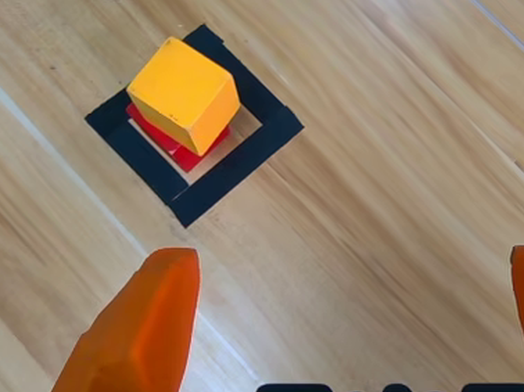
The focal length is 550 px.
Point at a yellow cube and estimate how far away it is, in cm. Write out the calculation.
Location: (183, 92)
Edges: (146, 65), (227, 125)
Apparent size = √((227 − 146)² + (125 − 65)²) = 101 px
Physical size ≈ 5.4 cm
Distance from the camera = focal length × physical size / apparent size = 550 × 5.4 / 101 = 29.4 cm
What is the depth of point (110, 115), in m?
0.357
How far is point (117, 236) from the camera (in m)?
0.343
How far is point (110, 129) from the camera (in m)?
0.355
